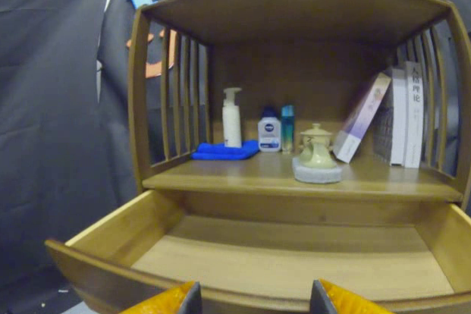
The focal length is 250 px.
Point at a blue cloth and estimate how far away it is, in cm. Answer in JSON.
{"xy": [212, 152], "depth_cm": 56.1}
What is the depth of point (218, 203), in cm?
49.6
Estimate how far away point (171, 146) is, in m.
0.516
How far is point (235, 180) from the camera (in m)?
0.378
